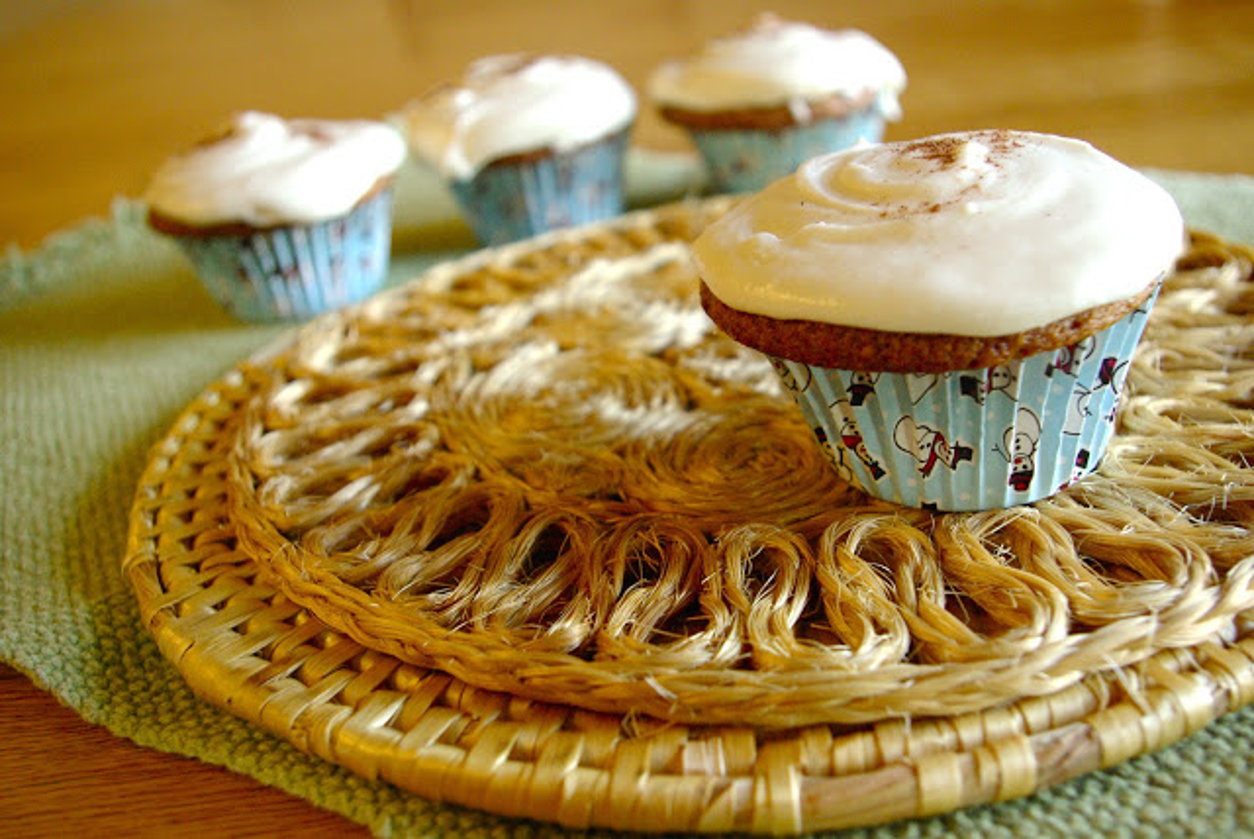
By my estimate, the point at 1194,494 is 29.8 centimetres from the camera.
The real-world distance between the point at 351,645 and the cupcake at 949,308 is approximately 11.3 centimetres.
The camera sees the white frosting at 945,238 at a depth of 28.1 centimetres.
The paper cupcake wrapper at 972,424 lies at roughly 29.4 centimetres from the camera.
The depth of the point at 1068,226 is 28.0 centimetres.
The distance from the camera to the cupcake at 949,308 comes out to 27.3 centimetres.
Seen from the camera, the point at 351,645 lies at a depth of 29.6 centimetres.
